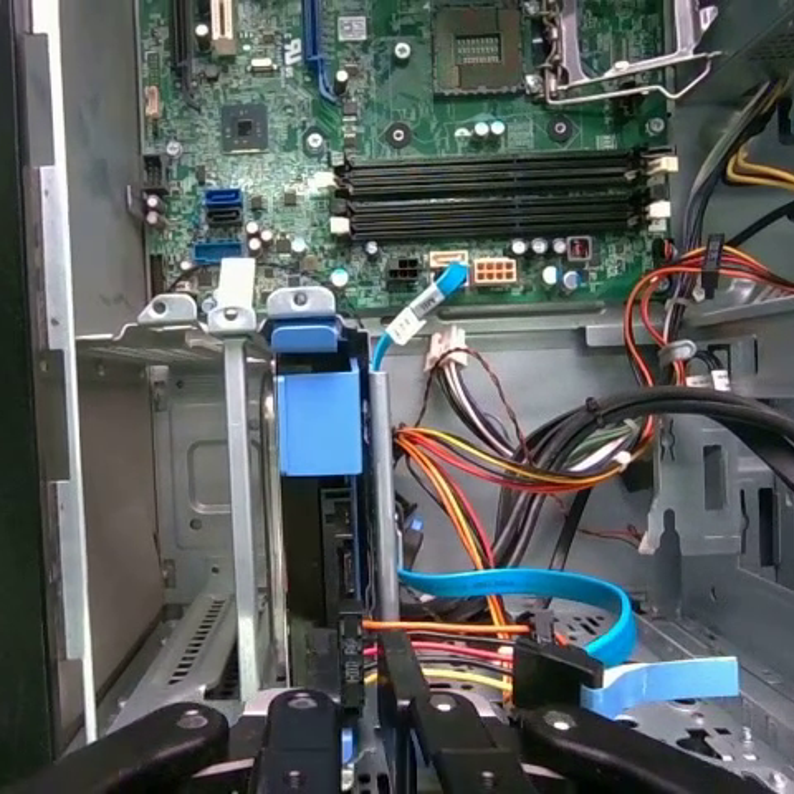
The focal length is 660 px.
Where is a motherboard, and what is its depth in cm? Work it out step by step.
Pixel: (353, 144)
Endpoints: (143, 156), (650, 156)
Span in the image = 650 - 143 = 507 px
Physical span ~ 22.8 cm
Distance = focal length * physical span / span in the image = 660 * 22.8 / 507 = 29.7 cm
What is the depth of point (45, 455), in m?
0.16
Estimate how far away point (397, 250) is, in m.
0.30
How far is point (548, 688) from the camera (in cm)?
12.3
